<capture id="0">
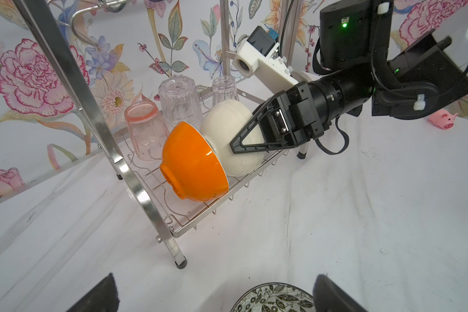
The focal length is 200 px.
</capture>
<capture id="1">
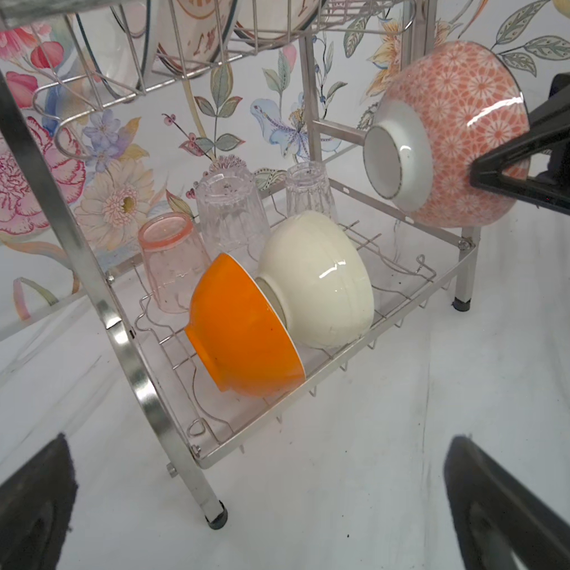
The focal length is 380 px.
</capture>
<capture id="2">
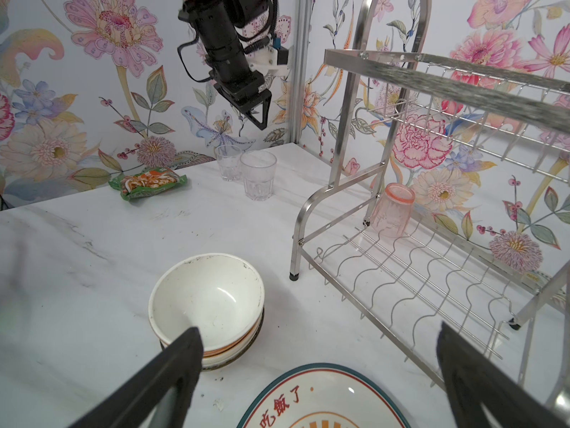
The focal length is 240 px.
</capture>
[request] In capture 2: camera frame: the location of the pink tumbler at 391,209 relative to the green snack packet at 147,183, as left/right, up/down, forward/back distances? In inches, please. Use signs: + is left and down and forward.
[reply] (-20.0, 2.0, -3.3)
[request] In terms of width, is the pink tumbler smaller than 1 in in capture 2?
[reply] nope
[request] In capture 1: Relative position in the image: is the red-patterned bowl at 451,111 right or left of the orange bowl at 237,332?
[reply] right
